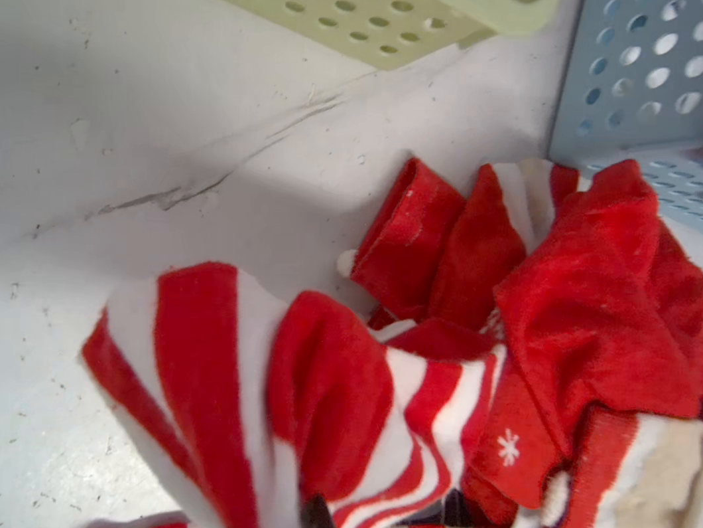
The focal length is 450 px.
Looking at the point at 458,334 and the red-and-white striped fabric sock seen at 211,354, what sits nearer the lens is the red-and-white striped fabric sock seen at 211,354.
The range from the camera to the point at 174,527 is 7.2 inches.
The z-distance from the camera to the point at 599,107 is 9.7 inches.
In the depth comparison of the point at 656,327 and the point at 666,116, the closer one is the point at 656,327.
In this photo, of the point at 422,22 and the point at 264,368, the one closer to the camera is the point at 264,368.
